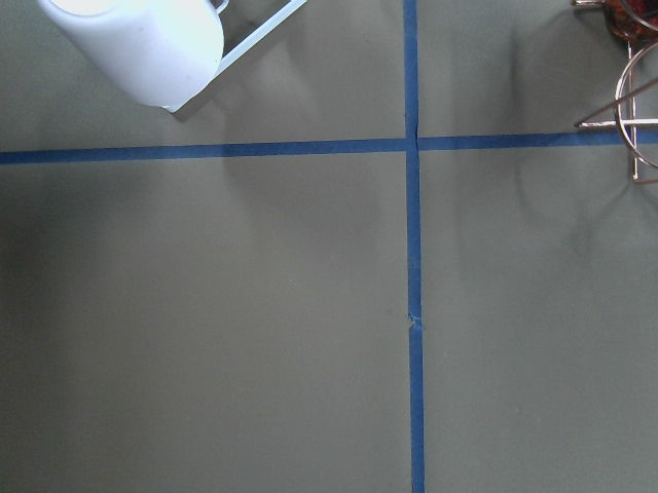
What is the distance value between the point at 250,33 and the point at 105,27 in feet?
0.567

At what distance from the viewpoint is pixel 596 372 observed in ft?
1.174

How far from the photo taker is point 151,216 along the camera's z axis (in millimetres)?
371

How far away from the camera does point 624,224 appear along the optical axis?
353mm

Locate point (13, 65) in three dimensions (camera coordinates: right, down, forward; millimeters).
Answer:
(-247, -144, 372)

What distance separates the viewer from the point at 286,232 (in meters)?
0.366

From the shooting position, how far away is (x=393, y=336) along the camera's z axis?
36.5cm

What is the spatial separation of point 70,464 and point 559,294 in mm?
405

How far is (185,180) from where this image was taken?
0.369 meters

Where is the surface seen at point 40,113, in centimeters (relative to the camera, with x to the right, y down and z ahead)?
(-22.6, -10.6, 37.2)

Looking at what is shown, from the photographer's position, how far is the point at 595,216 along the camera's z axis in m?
0.354

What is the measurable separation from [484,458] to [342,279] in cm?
17.4

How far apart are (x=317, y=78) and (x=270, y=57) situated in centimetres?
3.9

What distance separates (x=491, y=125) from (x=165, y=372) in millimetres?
313

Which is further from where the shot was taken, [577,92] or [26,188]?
[26,188]

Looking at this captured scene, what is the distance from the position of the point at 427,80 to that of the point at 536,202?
0.122 m

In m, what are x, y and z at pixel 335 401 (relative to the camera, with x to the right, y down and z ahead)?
(0.005, 0.117, 0.369)

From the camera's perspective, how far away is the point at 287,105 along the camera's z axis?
14.27 inches

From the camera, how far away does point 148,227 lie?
0.371 meters
